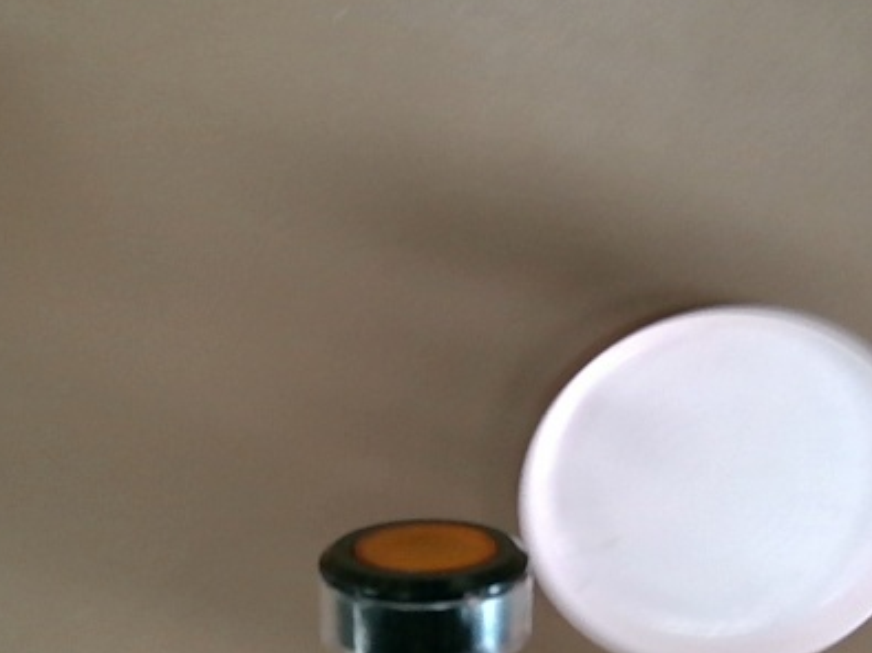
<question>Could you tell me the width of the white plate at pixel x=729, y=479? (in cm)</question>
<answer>19.3 centimeters</answer>
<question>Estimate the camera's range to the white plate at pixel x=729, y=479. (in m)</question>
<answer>0.401 meters</answer>
